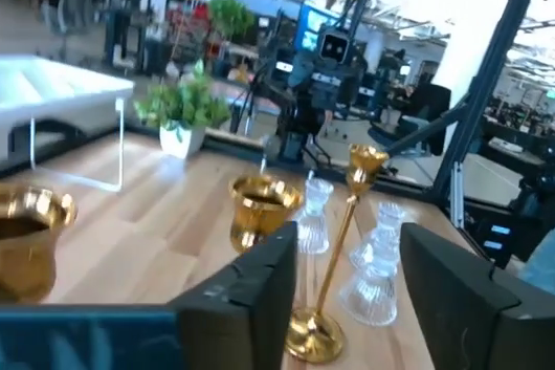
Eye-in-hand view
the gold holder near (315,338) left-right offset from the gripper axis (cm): left by 1.4
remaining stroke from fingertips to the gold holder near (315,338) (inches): 6.2
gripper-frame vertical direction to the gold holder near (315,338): down
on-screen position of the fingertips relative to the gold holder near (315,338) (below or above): above
